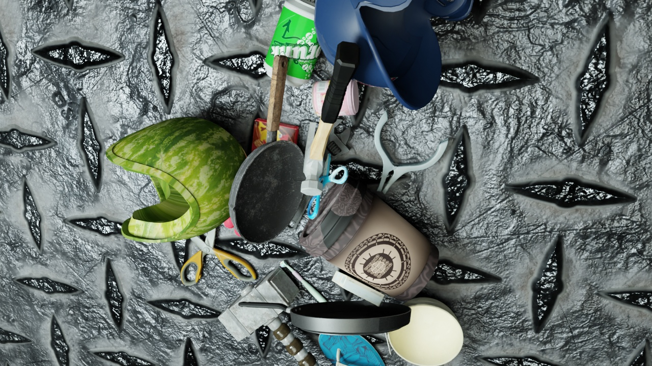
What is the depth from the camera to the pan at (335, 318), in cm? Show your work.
Edge pixels: (239, 306), (407, 306)
Physical size across the line of sight: about 32.3 cm
Size in pixels = 407 - 239 = 168 px
Focal length: about 470 px
Distance from the camera = focal length * physical size / size in pixels = 470 * 32.3 / 168 = 90.4 cm
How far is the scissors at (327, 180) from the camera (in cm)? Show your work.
Edge pixels: (331, 154), (307, 216)
Physical size across the line of sight: about 12.5 cm
Size in pixels = sqrt((331 - 307)^2 + (216 - 154)^2) = 66 px
Distance from the camera = focal length * physical size / size in pixels = 470 * 12.5 / 66 = 89.0 cm
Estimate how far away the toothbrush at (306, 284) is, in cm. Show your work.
Edge pixels: (280, 261), (324, 302)
Physical size across the line of sight: about 13.3 cm
Size in pixels = sqrt((324 - 280)^2 + (302 - 261)^2) = 60 px
Distance from the camera = focal length * physical size / size in pixels = 470 * 13.3 / 60 = 104.2 cm
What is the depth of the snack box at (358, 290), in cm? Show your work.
Edge pixels: (333, 275), (382, 301)
Physical size across the line of sight: about 11.3 cm
Size in pixels = sqrt((382 - 333)^2 + (301 - 275)^2) = 55 px
Distance from the camera = focal length * physical size / size in pixels = 470 * 11.3 / 55 = 96.6 cm
